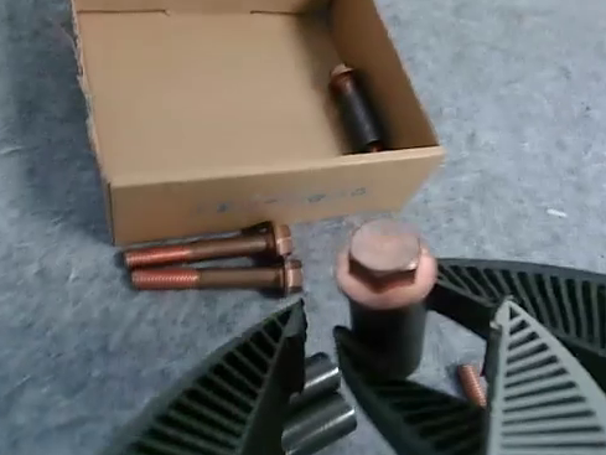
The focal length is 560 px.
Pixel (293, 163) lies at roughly 9.4 inches from the camera.
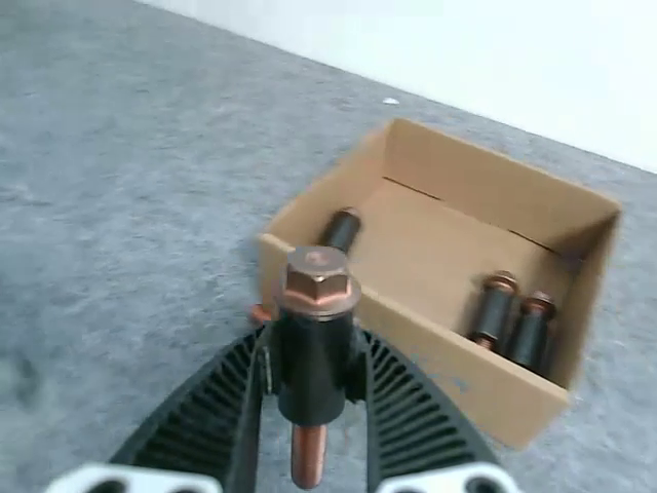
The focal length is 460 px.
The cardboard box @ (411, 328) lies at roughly 8.0 inches from the camera.
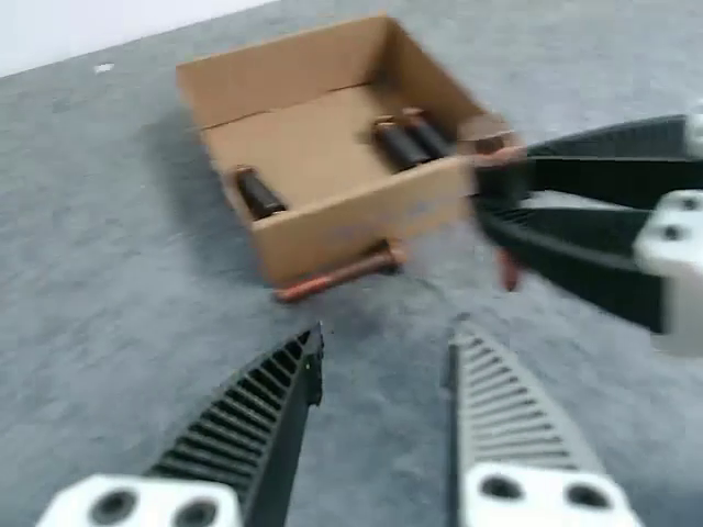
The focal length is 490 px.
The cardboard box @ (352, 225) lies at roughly 10.3 inches from the camera.
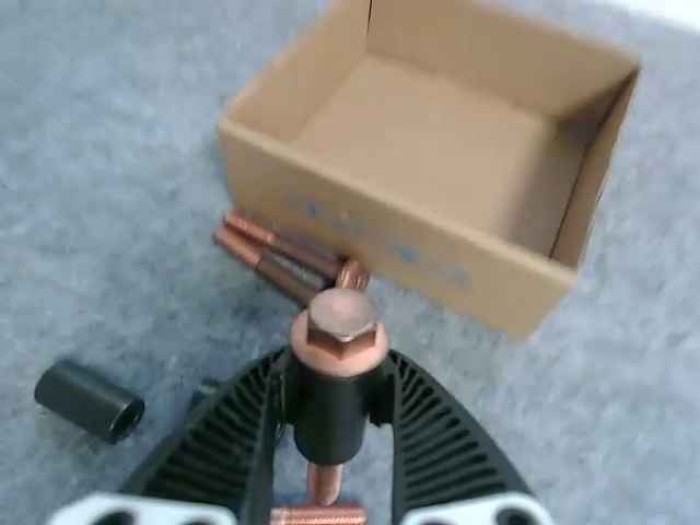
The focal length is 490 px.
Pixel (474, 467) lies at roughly 3.3 inches from the camera.
